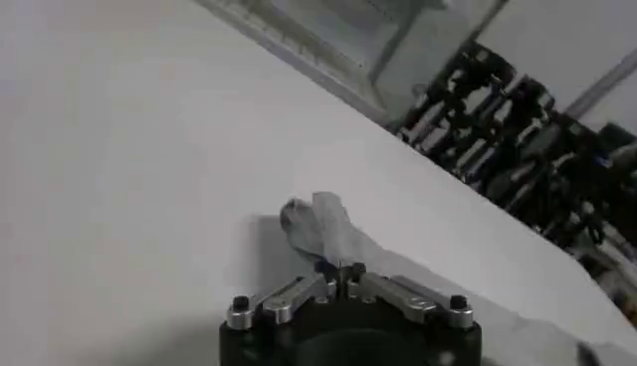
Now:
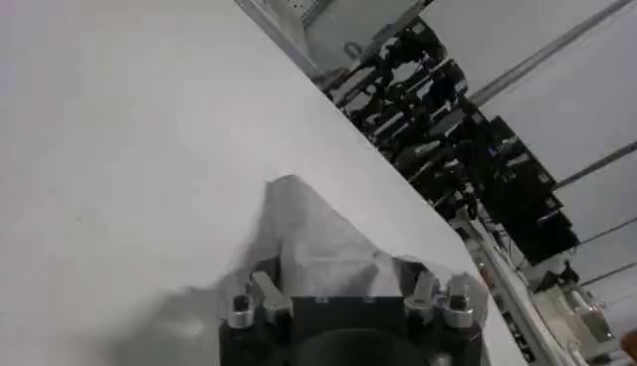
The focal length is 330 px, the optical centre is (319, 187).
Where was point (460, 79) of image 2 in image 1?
[541, 93]
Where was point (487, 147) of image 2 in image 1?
[595, 158]
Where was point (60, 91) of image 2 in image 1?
[195, 152]
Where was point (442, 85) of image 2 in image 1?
[523, 103]
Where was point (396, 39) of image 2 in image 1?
[462, 71]
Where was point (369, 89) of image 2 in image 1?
[442, 122]
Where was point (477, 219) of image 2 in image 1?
[606, 243]
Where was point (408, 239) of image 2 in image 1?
[494, 255]
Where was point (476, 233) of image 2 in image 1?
[610, 259]
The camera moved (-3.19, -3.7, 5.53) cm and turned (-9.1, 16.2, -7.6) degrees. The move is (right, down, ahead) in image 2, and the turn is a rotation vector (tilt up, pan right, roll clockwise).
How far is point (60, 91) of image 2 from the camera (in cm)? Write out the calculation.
Match in image 1: (195, 152)
Lens distortion: small
With the camera's turn undone = (195, 152) rotated by (9.1, -16.2, 7.6) degrees = (76, 60)
Parallax in y = 60 - 91 = -31 px
Pixels from centre = 60 - 187 = -127 px
Depth = (focal length * move down - pixels from centre * move ahead) / parallax = (330 * (-3.7) - (-127) * 5.53) / (-31) = (-1221 - (-702.31)) / (-31) = -518.69 / (-31) = 16.7 cm
